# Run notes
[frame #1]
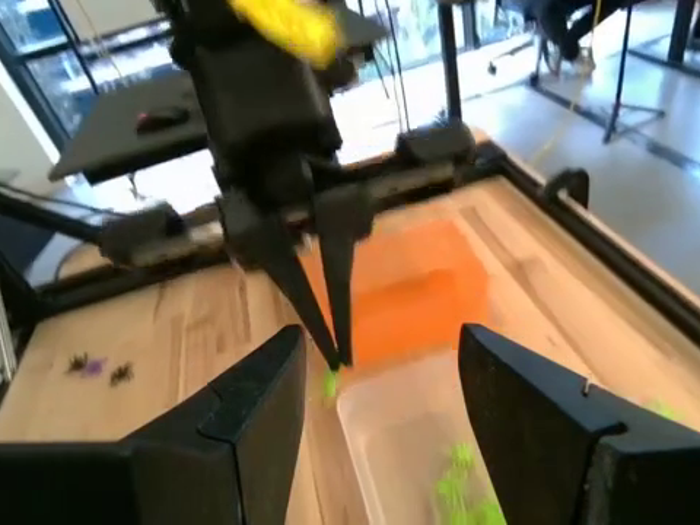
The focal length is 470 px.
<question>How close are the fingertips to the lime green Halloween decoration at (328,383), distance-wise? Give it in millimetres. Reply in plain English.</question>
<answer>roughly 391 mm</answer>
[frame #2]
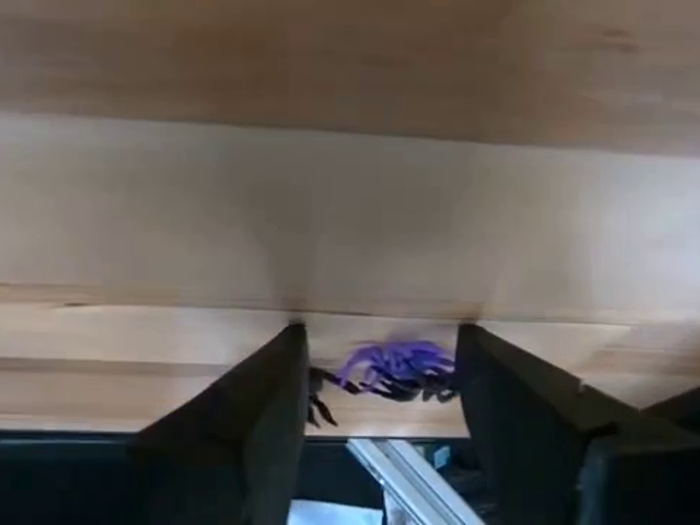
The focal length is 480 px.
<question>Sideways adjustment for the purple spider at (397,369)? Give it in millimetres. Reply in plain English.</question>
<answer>For the purple spider at (397,369): 3 mm right.</answer>
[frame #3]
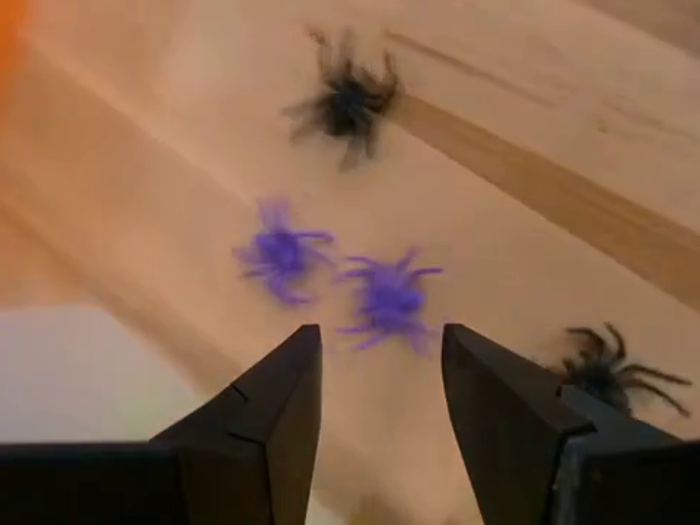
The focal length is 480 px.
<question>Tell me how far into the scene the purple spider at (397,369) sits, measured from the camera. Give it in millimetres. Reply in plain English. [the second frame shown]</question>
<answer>About 121 mm.</answer>
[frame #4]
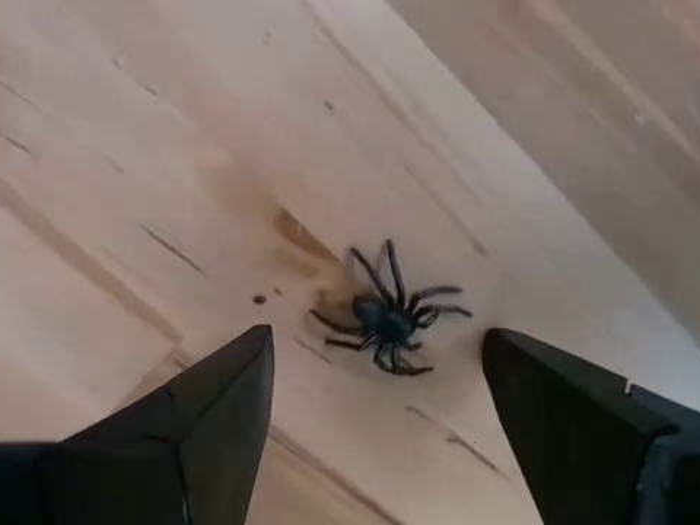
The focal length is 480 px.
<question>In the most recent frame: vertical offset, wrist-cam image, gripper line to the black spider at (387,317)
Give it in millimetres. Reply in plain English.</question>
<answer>Nudge it 4 mm up.</answer>
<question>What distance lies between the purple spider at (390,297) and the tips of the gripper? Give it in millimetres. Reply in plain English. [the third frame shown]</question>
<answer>Close to 26 mm.</answer>
